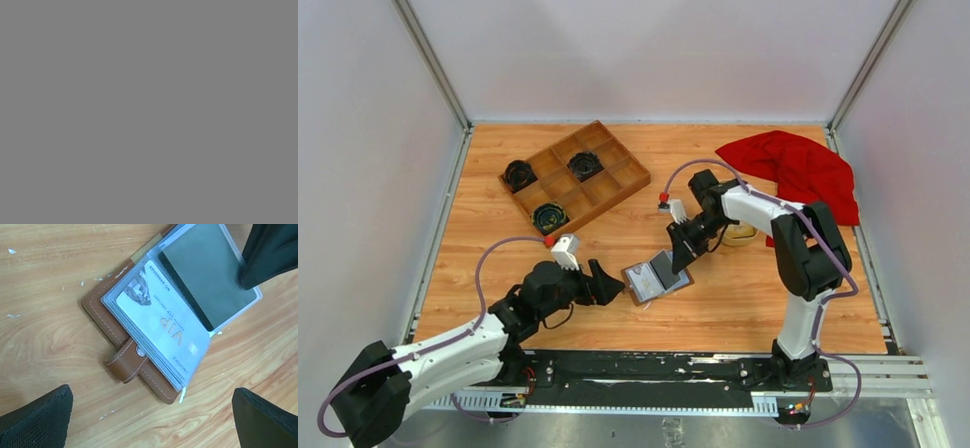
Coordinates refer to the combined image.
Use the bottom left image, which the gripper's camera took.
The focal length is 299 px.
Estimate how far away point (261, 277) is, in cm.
24.4
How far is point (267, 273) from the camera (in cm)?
24.3
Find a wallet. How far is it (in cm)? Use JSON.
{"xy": [128, 362], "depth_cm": 20.9}
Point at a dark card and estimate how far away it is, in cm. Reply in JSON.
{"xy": [205, 266], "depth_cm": 24.4}
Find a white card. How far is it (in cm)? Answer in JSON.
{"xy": [167, 329], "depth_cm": 23.3}
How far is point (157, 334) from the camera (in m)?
0.226
